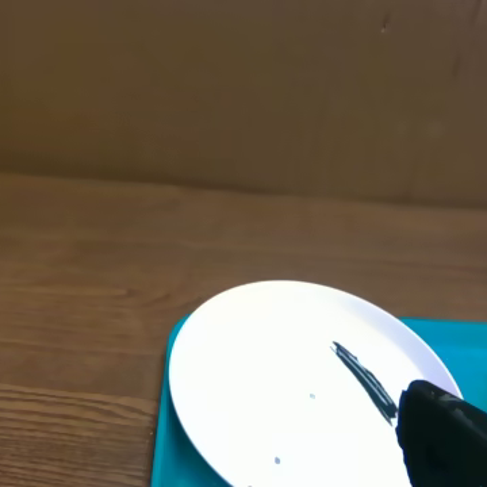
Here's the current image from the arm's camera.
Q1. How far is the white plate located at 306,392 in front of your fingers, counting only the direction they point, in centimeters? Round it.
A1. 15 centimeters

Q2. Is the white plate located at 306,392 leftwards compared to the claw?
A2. No

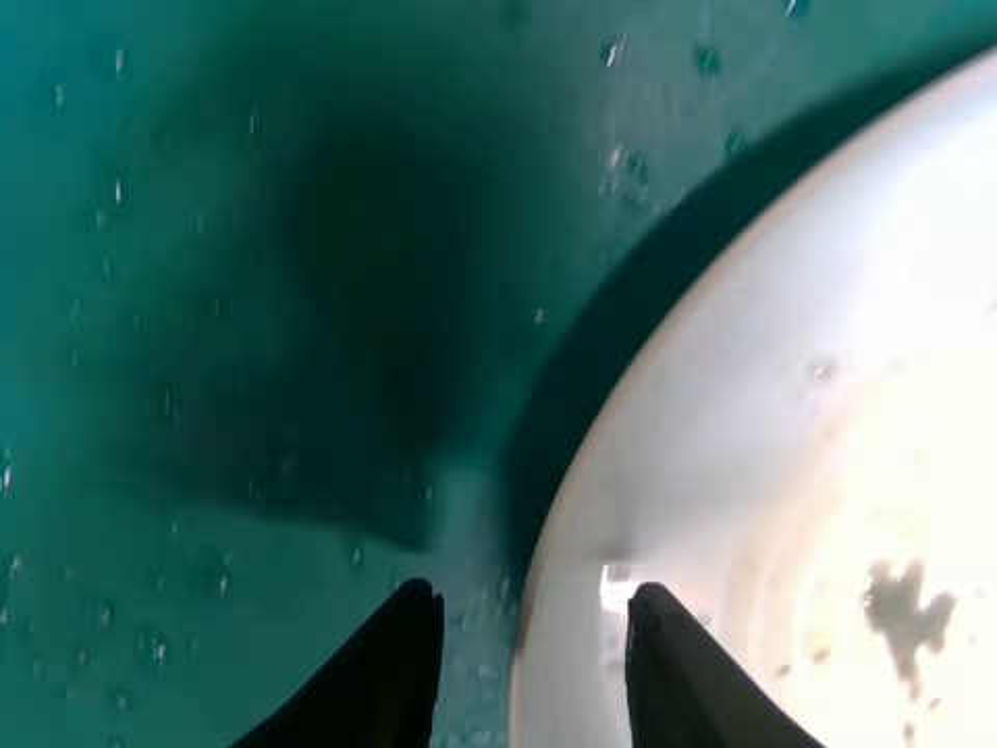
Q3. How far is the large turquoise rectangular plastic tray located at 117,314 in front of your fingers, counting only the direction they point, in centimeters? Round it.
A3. 2 centimeters

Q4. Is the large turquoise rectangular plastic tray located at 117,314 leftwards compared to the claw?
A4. Yes

